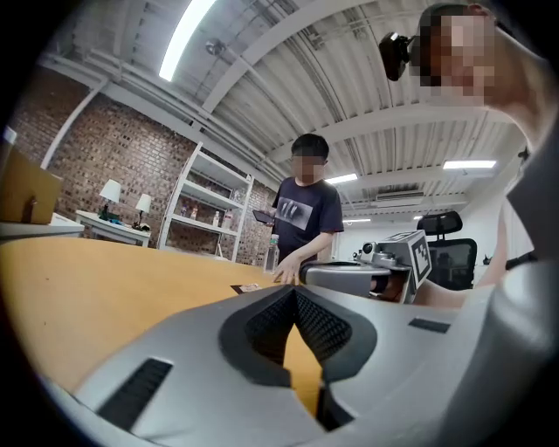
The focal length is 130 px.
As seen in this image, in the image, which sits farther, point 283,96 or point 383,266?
point 283,96

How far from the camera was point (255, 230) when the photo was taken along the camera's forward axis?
276.5 cm

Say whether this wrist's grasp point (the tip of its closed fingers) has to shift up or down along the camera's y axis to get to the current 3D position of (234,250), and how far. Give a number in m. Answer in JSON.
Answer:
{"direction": "down", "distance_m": 0.389}

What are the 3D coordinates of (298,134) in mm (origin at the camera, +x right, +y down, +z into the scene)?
(161, -1577, 2192)

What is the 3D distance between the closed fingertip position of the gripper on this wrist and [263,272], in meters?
0.59

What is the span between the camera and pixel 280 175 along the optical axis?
2965mm

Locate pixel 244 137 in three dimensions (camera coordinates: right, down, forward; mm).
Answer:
(-908, -1633, 2314)

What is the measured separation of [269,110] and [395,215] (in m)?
5.16

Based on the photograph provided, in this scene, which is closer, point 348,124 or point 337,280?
point 337,280

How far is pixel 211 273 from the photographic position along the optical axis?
0.40 m

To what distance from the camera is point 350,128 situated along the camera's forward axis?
163.2cm

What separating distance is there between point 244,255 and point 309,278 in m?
2.63

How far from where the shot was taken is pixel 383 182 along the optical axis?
271.6cm

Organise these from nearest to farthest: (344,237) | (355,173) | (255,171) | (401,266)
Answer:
(401,266), (355,173), (255,171), (344,237)

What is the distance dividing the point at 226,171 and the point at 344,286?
2021 mm

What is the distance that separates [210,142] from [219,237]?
1738 mm

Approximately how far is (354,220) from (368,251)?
5209 mm

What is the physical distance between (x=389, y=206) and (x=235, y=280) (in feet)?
16.10

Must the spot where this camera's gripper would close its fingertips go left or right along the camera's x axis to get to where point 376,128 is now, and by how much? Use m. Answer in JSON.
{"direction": "right", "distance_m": 1.237}

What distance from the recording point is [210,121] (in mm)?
1648

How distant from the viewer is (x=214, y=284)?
0.31 metres

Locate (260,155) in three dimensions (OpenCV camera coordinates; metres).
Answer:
(-0.542, -1.191, 2.311)

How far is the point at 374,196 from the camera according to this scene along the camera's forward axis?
3889 mm

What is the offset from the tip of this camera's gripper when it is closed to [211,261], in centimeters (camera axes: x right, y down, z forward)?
(-43.3, 18.0, 53.1)

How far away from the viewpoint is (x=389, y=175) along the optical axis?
8.476ft

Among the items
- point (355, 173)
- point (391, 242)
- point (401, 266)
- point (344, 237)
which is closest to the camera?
point (401, 266)
